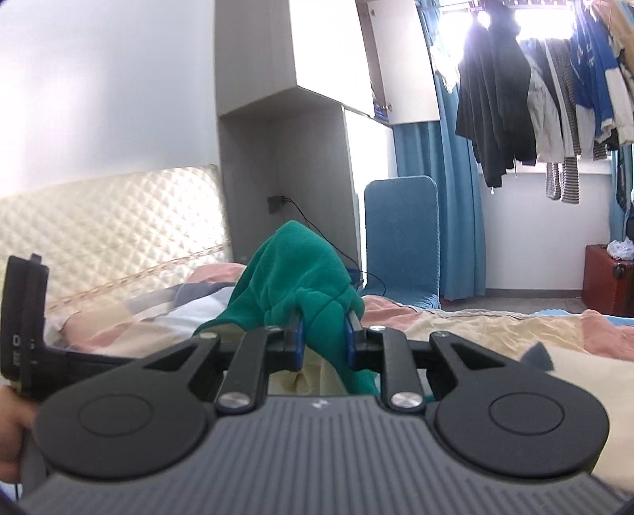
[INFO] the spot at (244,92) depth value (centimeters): 113
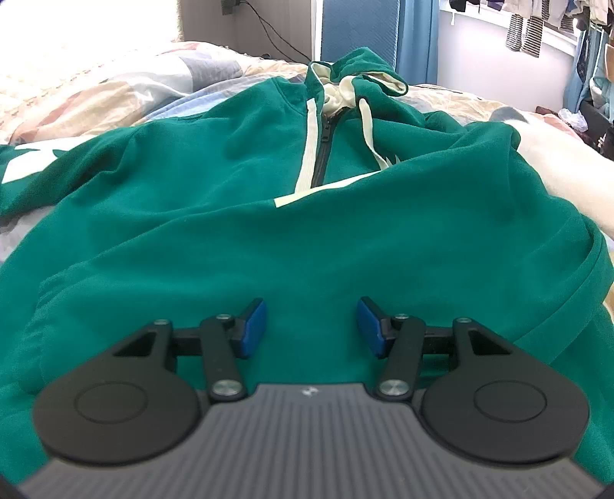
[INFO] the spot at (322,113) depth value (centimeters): 37
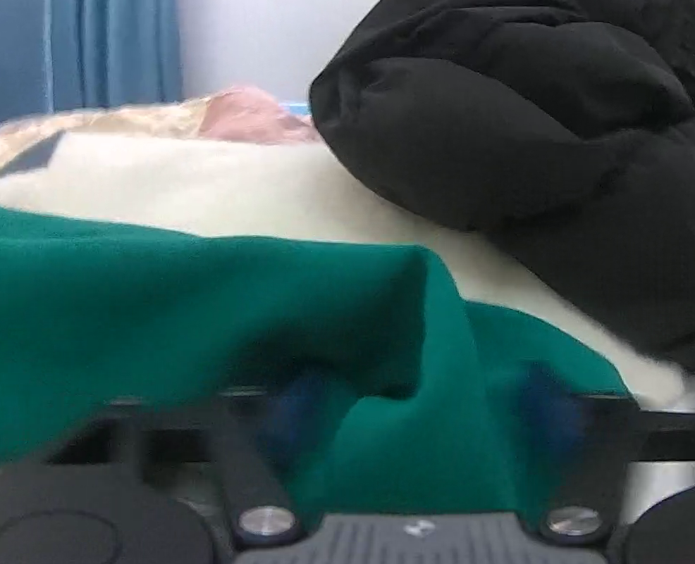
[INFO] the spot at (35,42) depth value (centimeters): 101
